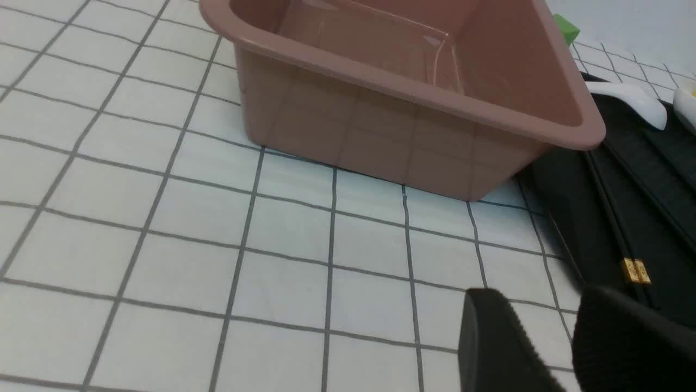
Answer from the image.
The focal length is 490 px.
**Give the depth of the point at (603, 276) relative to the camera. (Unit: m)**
0.316 m

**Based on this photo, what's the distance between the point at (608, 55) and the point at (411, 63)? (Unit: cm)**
31.9 cm

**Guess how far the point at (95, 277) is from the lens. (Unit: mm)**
221 mm

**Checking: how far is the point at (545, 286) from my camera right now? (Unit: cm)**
30.3 cm

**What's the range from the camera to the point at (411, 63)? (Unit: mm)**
442 mm

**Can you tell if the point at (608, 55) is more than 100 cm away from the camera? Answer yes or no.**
no

